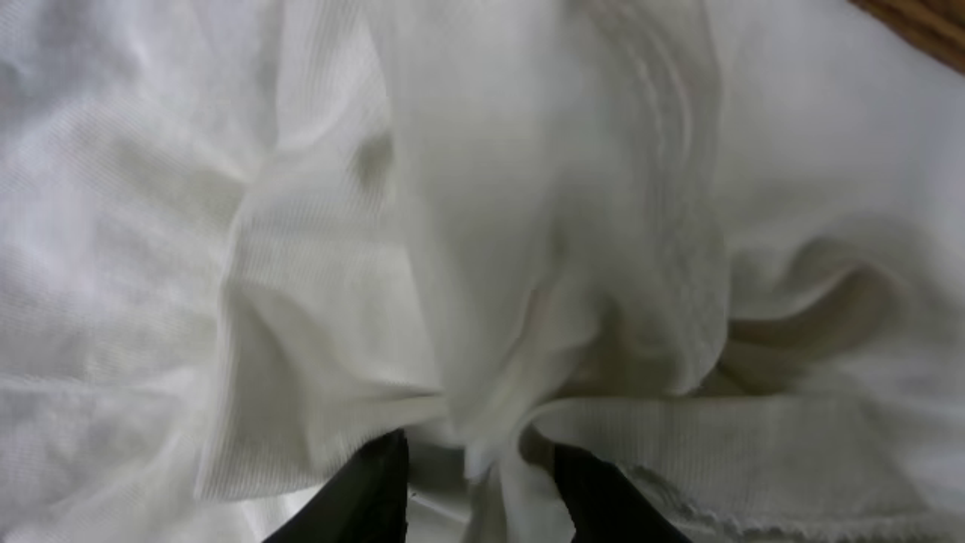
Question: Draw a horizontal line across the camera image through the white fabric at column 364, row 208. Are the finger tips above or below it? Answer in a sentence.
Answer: In the camera image, the finger tips are below the white fabric at column 364, row 208.

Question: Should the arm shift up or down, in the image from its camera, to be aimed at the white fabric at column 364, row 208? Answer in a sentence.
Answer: For the jaws to point directly at the white fabric at column 364, row 208, the camera frame direction is up.

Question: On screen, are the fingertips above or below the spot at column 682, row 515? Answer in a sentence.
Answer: The fingertips appear above the spot at column 682, row 515 in the image.

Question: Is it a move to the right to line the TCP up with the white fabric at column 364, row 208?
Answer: no

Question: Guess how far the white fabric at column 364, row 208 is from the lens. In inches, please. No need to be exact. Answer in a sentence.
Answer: Measured from the camera, the white fabric at column 364, row 208 is 3 inches away.

